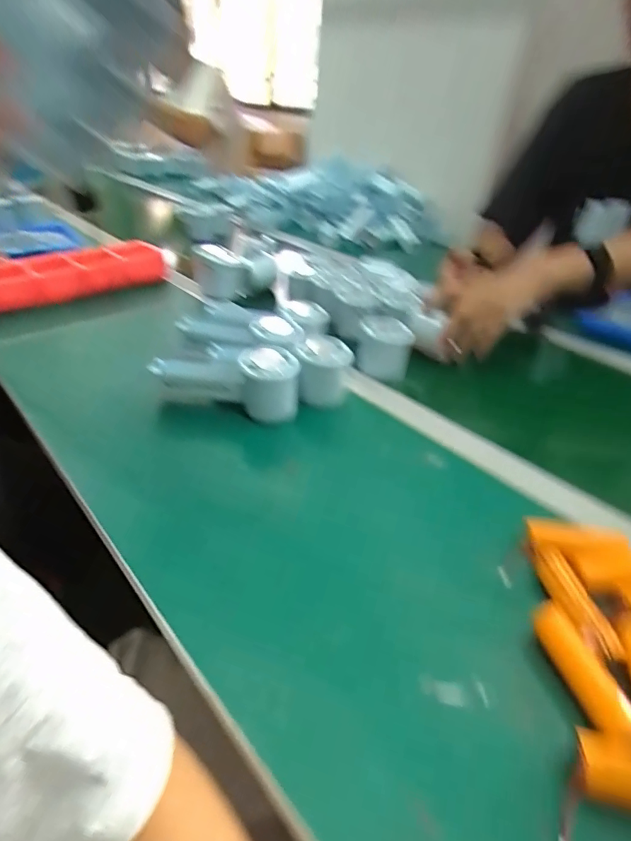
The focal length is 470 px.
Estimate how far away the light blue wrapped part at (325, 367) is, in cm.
51.6
